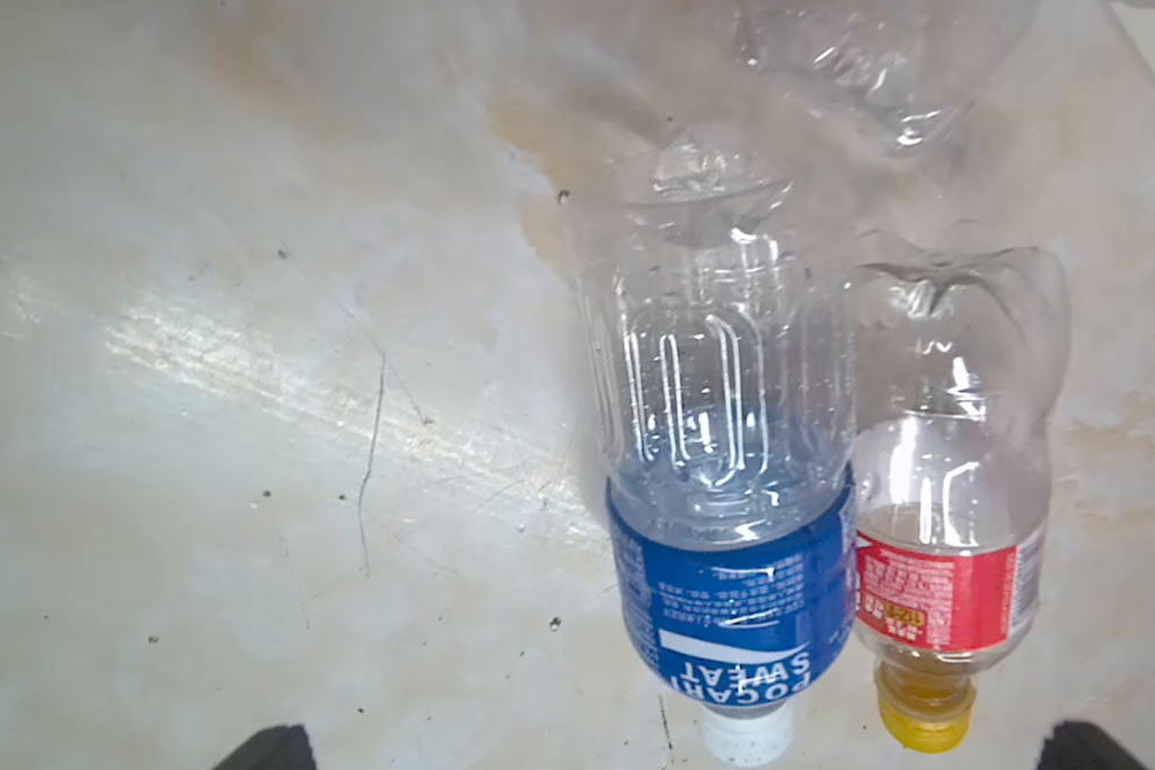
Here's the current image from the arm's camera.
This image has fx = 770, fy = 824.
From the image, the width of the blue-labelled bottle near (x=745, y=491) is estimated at 5.8 cm.
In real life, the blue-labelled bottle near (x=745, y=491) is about 16.8 cm long.
